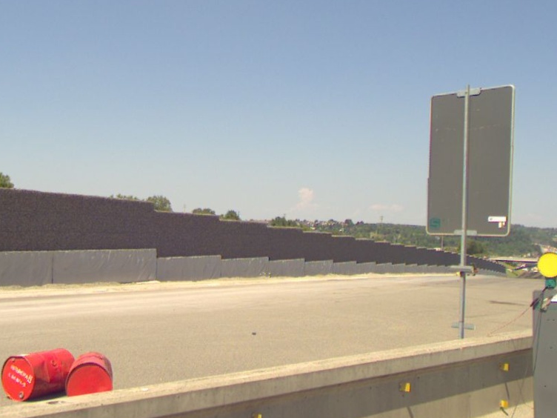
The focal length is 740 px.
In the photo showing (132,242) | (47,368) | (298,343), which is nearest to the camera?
(47,368)

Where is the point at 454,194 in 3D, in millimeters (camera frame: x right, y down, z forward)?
(2508, -188, 11331)

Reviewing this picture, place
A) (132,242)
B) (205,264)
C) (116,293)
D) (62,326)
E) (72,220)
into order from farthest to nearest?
(205,264) → (132,242) → (72,220) → (116,293) → (62,326)

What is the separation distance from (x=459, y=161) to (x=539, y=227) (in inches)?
64.0

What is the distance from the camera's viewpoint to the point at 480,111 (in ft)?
36.5

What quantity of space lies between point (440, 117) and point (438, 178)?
2.85 ft

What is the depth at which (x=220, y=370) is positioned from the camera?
11964 millimetres

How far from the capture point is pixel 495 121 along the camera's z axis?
432 inches

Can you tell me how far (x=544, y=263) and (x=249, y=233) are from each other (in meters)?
56.7

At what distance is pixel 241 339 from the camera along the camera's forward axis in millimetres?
16379

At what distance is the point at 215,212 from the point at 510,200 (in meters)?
46.8

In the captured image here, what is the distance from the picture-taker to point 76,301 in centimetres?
2598

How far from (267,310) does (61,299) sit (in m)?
7.89

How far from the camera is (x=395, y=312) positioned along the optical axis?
87.5 ft

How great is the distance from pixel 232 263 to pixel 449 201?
1892 inches

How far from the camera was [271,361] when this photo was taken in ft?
43.9

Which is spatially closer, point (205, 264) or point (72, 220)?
point (72, 220)

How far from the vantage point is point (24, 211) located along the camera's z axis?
35.7 metres

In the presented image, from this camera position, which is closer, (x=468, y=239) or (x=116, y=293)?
(x=468, y=239)

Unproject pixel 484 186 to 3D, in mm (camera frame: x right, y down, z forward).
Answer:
(2853, -287, 11083)

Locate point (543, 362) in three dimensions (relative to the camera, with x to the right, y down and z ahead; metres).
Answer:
(2.07, 1.19, 6.23)

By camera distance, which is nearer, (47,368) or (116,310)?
(47,368)

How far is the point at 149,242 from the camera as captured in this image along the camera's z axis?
47.4 meters
